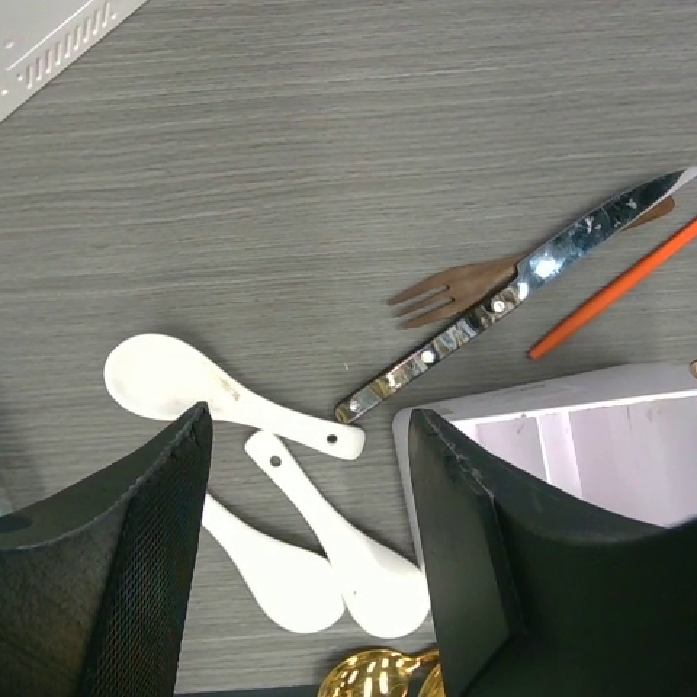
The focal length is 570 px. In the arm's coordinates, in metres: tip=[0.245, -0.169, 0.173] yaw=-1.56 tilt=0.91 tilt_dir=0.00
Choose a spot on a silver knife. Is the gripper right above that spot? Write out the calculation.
Silver knife: at (551, 260)
Spot straight below the gripper: (311, 394)
Offset right in the image ≈ 0.127 m
Offset up in the image ≈ 0.071 m
Image right, in the arm's axes = (cos(yaw), sin(yaw)) = (cos(-1.56), sin(-1.56)) = (0.011, -1.000)
Image up, in the arm's axes = (-sin(yaw), cos(yaw)) = (1.000, 0.011)
Move = offset right × image right + offset up × image up = 0.127 × (0.011, -1.000) + 0.071 × (1.000, 0.011) = (0.072, -0.126) m
Goal = tip + move = (0.245, -0.169) + (0.072, -0.126) = (0.317, -0.295) m
Distance to move = √(0.072² + (-0.126)²) = 0.145 m
Lined up (within 0.02 m)? 0.145 ≥ 0.02, so no
